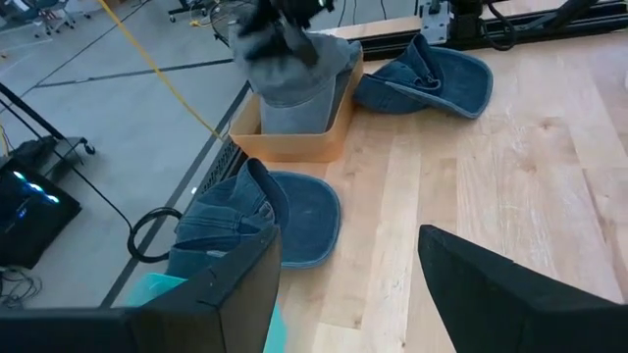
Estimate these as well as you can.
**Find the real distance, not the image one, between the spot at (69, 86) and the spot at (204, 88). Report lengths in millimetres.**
2202 mm

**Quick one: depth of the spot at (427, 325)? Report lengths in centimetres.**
31.9 cm

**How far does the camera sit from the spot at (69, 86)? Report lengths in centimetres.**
372.8 cm

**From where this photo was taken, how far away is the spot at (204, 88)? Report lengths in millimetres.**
2767 mm

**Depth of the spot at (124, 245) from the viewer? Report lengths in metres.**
1.768 m

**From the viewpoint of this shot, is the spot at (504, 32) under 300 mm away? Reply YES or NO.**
NO

